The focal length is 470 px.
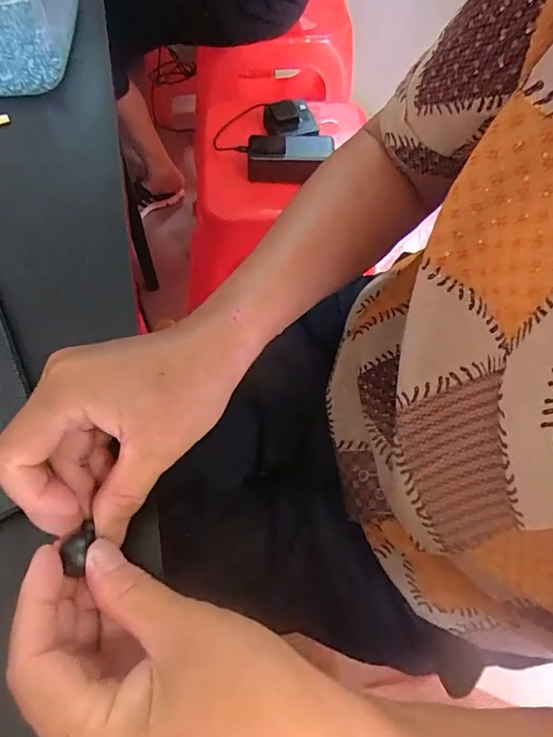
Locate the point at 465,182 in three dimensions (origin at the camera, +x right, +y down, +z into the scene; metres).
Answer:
(0.092, -0.092, 0.228)

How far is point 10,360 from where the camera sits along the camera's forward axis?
268 millimetres

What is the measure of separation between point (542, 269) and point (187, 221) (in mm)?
1141

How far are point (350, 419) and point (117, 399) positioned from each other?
0.693ft

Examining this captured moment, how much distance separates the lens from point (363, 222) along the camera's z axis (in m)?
0.326

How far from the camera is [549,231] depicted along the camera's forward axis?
0.212m

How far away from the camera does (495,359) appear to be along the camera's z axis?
10.00 inches

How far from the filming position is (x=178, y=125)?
1461 millimetres

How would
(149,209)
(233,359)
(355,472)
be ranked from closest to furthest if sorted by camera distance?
(233,359), (355,472), (149,209)

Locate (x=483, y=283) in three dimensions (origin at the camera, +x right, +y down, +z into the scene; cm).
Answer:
(10.9, -4.7, 25.3)

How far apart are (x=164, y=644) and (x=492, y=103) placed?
0.934ft

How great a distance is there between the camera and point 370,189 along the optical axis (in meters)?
0.324

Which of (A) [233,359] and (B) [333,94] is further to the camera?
(B) [333,94]

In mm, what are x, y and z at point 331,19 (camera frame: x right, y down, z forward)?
(118, -757, 962)

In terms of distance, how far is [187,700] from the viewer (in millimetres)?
172

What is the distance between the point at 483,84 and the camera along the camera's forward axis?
232mm

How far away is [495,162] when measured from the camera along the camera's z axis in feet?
0.712

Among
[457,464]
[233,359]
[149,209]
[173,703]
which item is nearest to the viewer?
[173,703]

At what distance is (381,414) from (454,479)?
7.8 centimetres

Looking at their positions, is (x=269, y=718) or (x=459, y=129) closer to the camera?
(x=269, y=718)

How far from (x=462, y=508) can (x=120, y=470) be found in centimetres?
19.5

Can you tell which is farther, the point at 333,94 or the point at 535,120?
the point at 333,94

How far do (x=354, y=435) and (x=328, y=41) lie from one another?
3.113 feet
